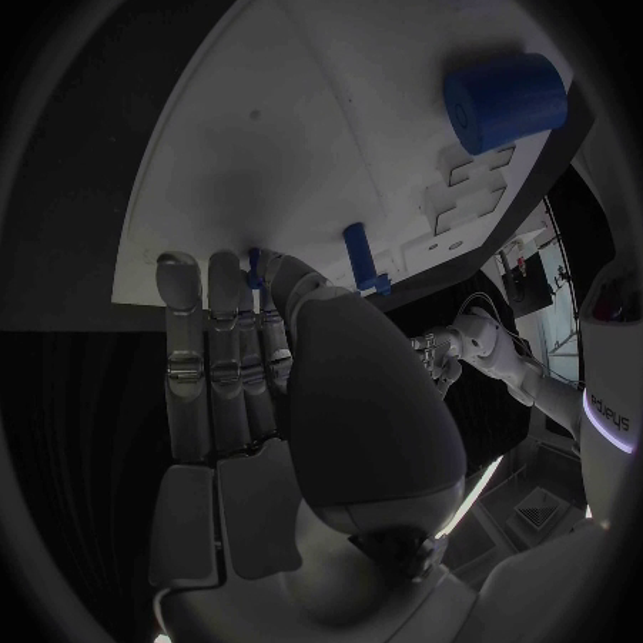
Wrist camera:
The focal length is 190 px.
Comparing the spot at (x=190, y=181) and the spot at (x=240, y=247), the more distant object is the spot at (x=240, y=247).
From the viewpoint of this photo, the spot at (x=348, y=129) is 0.063 m away.
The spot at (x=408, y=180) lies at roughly 0.113 m from the camera.
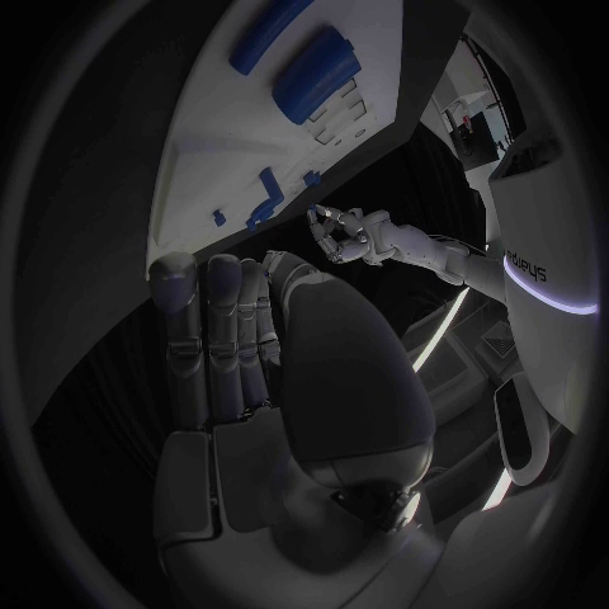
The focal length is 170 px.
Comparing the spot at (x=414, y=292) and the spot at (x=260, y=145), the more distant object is the spot at (x=414, y=292).
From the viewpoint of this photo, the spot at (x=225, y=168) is 0.125 m away.
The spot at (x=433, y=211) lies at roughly 1.043 m from the camera.
